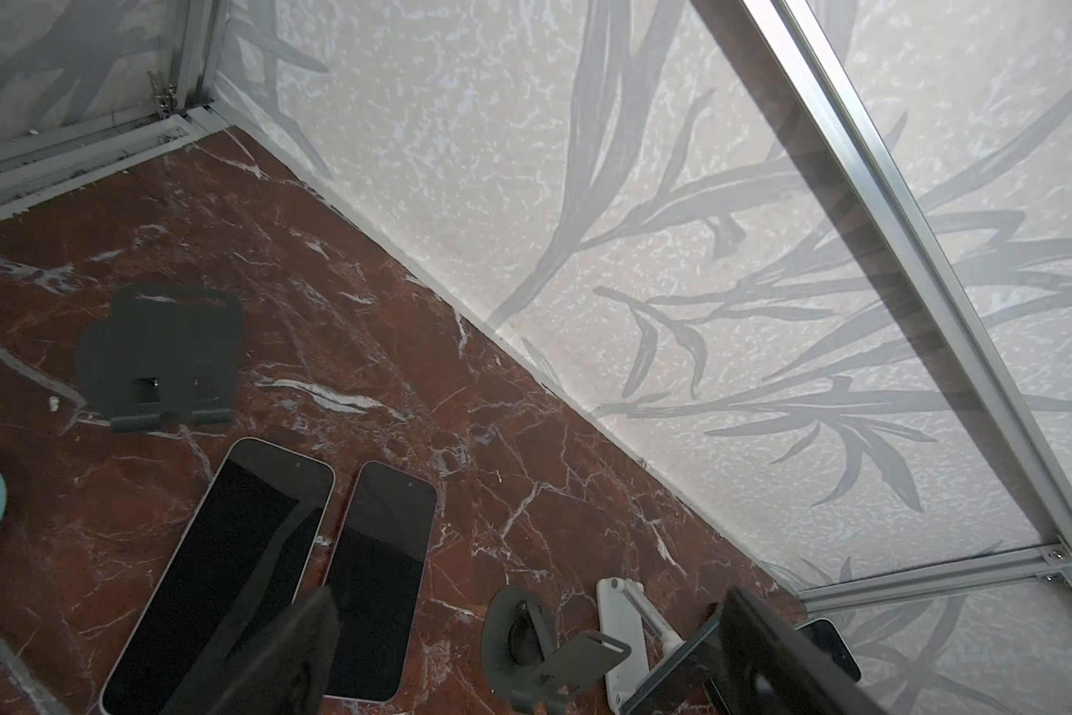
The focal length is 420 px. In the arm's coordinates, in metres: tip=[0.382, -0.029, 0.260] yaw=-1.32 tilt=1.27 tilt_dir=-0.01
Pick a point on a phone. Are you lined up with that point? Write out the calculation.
Phone: pixel (270, 481)
Where the gripper would land if it went straight down: (238, 706)
Error right in the image ≈ -0.029 m (as if seen from straight overhead; perspective puts the point's pixel right of the landing spot)
Error up in the image ≈ 0.116 m
Image right, in the arm's axes = (cos(yaw), sin(yaw)) = (cos(-1.32), sin(-1.32)) = (0.248, -0.969)
Image up, in the arm's axes = (-sin(yaw), cos(yaw)) = (0.969, 0.248)
Move = error right · image right + error up · image up = -0.029 · (0.248, -0.969) + 0.116 · (0.969, 0.248) = (0.105, 0.057) m
Goal = tip + move = (0.382, -0.029) + (0.105, 0.057) = (0.487, 0.028) m
Length of the move = √(0.105² + 0.057²) = 0.119 m
Lined up (within 0.02 m)? 0.119 ≥ 0.02, so no
